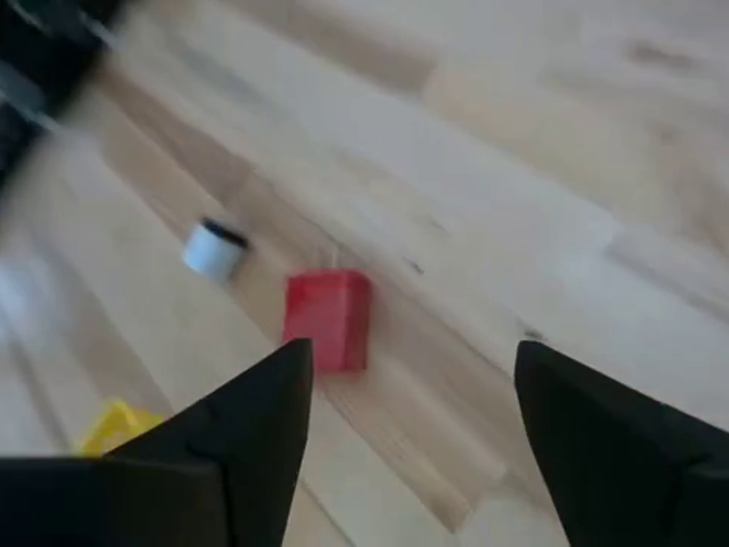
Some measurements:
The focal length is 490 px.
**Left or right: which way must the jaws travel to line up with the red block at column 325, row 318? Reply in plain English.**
The red block at column 325, row 318 lies to the gripper's left.

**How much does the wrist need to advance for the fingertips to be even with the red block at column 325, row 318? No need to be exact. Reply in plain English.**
The remaining forward travel before the fingers are even with the red block at column 325, row 318 is 148 millimetres.

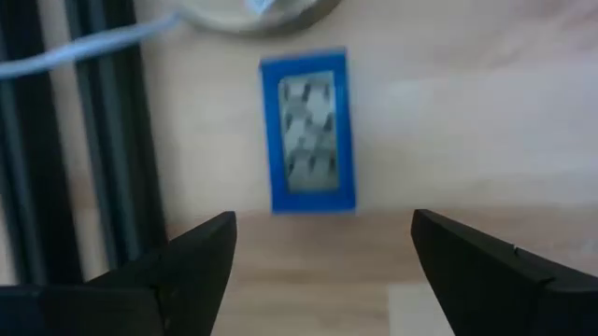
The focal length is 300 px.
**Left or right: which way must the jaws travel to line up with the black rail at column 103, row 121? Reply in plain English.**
The black rail at column 103, row 121 lies to the gripper's left.

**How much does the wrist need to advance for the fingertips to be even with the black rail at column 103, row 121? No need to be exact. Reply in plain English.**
The remaining forward travel before the fingers are even with the black rail at column 103, row 121 is 49 millimetres.

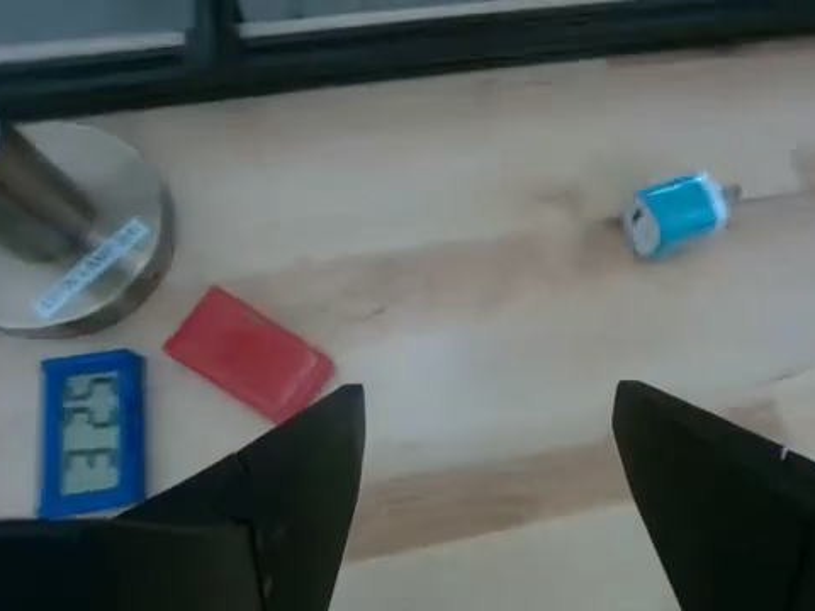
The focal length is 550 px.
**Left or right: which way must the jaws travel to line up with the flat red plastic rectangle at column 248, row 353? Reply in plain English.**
The flat red plastic rectangle at column 248, row 353 lies to the gripper's left.

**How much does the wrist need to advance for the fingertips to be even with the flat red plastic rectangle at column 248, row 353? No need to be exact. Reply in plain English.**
The remaining forward travel before the fingers are even with the flat red plastic rectangle at column 248, row 353 is 118 millimetres.

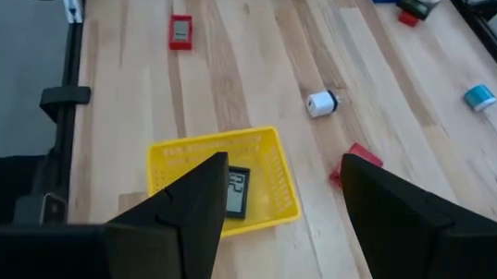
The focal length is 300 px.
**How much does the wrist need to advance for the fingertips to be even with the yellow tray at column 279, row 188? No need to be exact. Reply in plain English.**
The remaining forward travel before the fingers are even with the yellow tray at column 279, row 188 is 204 millimetres.

